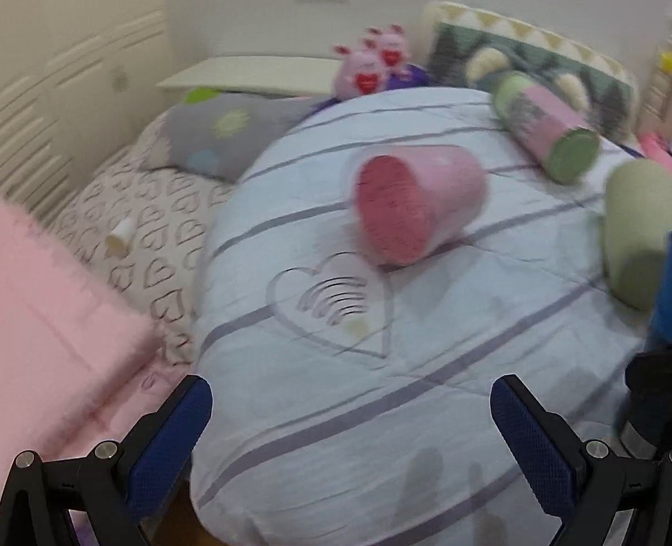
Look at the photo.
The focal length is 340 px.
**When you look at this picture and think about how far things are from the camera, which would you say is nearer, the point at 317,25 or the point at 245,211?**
The point at 245,211 is the nearer one.

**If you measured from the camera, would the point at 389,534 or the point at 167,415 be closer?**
The point at 167,415 is nearer the lens.

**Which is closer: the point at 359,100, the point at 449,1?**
Going with the point at 359,100.

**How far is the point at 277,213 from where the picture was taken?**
The point at 277,213 sits about 21.5 cm away.

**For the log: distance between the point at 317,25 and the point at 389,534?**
approx 150.0 cm

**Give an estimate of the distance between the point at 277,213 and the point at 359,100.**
roughly 20.4 cm

